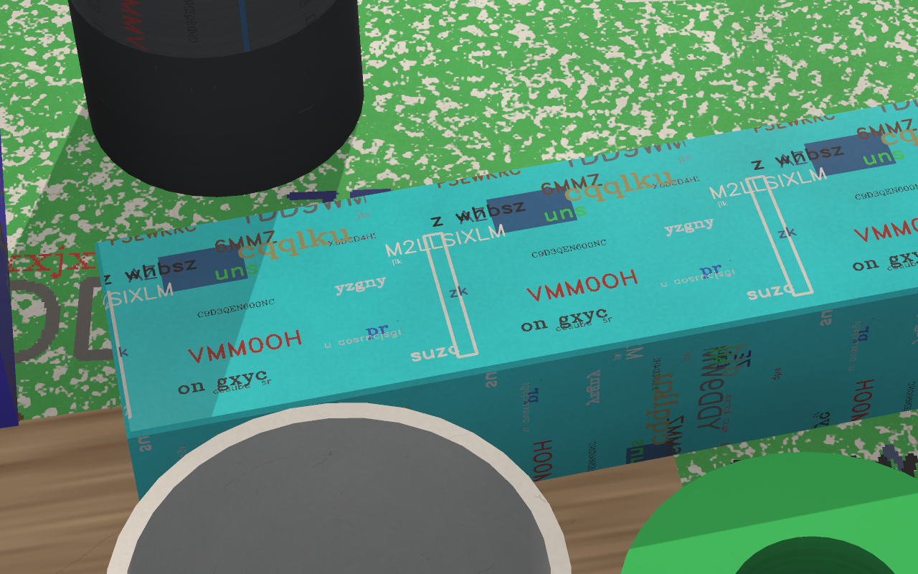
Input: I'd like to know the distance between pixel (344, 415) and pixel (718, 53). Use cm. Tell me briefly.
Output: About 19.8 centimetres apart.
Input: What's the depth of pixel (692, 490) in this frame (cm)? Answer in a sentence.
Output: The camera is 45.8 centimetres from pixel (692, 490).
Input: What's the as-the-crow-flies distance from pixel (245, 322) to pixel (765, 496) (cm)? Tell me briefly.
Output: Looks like 9.9 centimetres.
Input: what depth is pixel (765, 496) at
Use cm. Answer in a sentence.
Output: It's 45.7 centimetres away.
Input: Pixel (245, 322) vs pixel (533, 560), which is nearer the lens? Tell me briefly.
Output: Pixel (533, 560), by the look of it.
Input: Which is the more faraway one, pixel (718, 53) or pixel (648, 200)? Answer in a sentence.
Output: I think pixel (718, 53).
Input: Using depth, how far is pixel (533, 560) from pixel (692, 490) (cm)? Tell me briefly.
Output: approx 7.7 centimetres
Input: From this vantage point, how far off is pixel (344, 415) (cm)? Tell me briefly.
Output: Around 39.2 centimetres.
